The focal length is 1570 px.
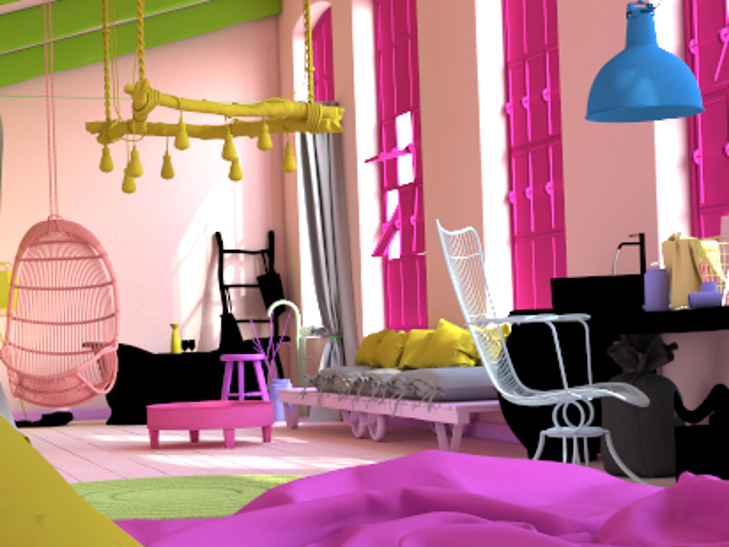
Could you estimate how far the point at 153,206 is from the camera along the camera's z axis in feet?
48.7

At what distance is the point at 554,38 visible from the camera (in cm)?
1008

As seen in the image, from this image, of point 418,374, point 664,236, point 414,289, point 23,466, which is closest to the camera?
point 23,466

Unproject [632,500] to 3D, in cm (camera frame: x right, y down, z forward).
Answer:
(57, 48, 338)

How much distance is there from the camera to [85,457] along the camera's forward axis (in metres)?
9.95

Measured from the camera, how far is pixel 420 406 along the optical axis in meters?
9.56

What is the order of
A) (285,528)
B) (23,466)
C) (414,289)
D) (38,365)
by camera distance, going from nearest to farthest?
(23,466)
(285,528)
(414,289)
(38,365)

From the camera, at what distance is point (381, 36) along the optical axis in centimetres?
1316

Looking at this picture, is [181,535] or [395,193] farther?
[395,193]

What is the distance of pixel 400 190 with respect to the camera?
1275 cm

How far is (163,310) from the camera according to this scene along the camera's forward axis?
14.8m

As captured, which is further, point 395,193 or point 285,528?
point 395,193

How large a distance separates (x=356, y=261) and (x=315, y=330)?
1252mm

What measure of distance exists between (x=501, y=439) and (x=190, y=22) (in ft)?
20.4

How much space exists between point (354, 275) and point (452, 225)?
87.4 inches

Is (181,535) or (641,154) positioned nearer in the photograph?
(181,535)

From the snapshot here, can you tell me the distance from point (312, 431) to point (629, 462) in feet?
15.2

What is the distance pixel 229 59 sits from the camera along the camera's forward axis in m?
15.1

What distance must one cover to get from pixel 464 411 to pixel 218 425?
2.02m

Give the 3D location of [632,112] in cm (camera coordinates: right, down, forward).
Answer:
(125, -76, 754)

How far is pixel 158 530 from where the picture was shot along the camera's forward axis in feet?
9.55

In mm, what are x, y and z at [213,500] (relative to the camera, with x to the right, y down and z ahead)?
(-647, 969, 6657)

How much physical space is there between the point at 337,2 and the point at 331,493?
35.3ft
